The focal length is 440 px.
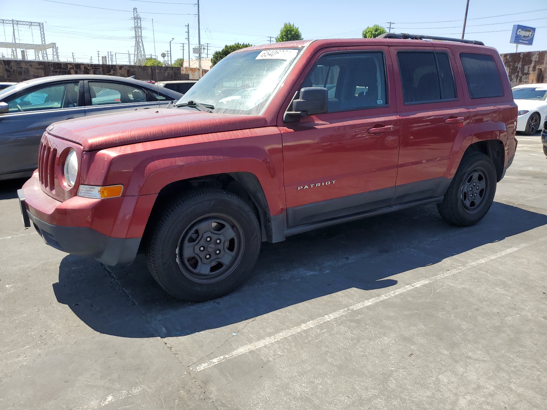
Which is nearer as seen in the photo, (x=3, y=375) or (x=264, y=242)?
(x=3, y=375)

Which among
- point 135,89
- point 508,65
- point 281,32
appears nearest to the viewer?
point 135,89

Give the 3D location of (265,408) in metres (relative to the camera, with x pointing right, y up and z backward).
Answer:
(-0.04, -1.04, -2.24)

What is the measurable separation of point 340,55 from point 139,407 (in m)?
3.11

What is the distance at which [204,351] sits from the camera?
2717mm

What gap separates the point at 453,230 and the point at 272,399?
346cm

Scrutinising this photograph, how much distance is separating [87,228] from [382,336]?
204 cm

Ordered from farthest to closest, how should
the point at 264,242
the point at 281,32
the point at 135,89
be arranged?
the point at 281,32
the point at 135,89
the point at 264,242

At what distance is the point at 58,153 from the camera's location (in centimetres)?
312

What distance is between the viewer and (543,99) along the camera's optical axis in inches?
557

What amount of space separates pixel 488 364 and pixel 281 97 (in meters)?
2.34

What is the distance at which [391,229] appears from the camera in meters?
5.02

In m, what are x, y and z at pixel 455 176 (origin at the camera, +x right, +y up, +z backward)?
(1.97, 0.31, -4.77)

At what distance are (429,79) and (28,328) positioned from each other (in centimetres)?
409

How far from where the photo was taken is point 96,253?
2.94 metres

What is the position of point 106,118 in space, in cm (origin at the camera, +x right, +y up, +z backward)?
(-133, 69, -349)

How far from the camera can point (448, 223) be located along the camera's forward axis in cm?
516

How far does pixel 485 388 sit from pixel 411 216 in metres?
3.26

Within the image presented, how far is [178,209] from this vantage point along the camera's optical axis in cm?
303

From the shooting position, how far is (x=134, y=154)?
2.80 metres

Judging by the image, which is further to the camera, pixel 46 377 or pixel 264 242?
pixel 264 242

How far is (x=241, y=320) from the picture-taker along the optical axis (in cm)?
308

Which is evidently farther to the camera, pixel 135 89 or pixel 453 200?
pixel 135 89
